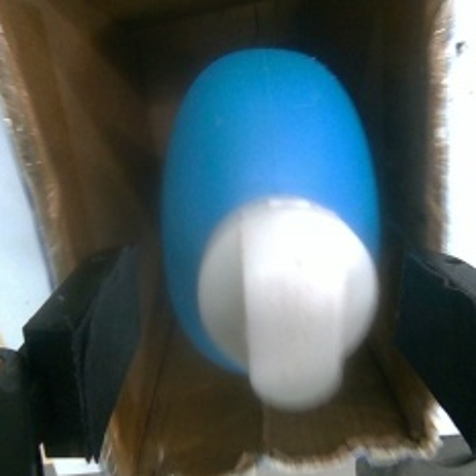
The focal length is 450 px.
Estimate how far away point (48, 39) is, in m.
0.12
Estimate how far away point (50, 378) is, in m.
0.07
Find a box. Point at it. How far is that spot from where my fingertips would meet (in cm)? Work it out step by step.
Where the fingertips would meet: at (260, 274), depth ≈ 11.4 cm
Box: at (97, 62), depth ≈ 16.4 cm
Forward = object depth - fingertip depth = 16.4 - 11.4 = 5.0 cm
Right of the fingertips ≈ -5.6 cm
Down from the fingertips ≈ -7.6 cm
Total distance = √(forward² + right² + down²) = √(5.0² + (-5.6)² + (-7.6)²) = 10.7 cm
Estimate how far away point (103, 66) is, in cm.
17.1
